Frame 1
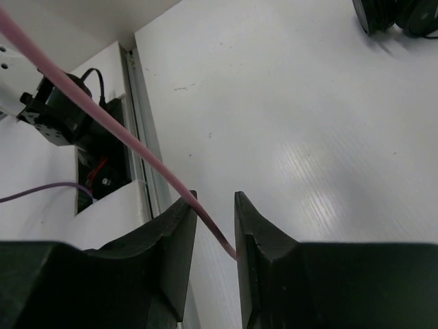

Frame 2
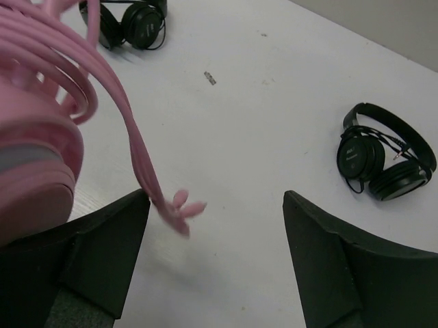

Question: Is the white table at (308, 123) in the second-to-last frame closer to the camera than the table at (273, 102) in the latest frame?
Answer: Yes.

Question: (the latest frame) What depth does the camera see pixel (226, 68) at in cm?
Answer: 48.0 centimeters.

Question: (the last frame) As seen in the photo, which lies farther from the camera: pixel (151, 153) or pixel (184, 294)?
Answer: Pixel (151, 153).

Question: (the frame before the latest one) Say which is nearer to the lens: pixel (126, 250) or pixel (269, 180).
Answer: Pixel (126, 250).

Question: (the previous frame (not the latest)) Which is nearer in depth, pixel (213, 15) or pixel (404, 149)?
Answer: Pixel (404, 149).

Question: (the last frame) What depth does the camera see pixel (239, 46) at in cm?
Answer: 51.0 centimeters.

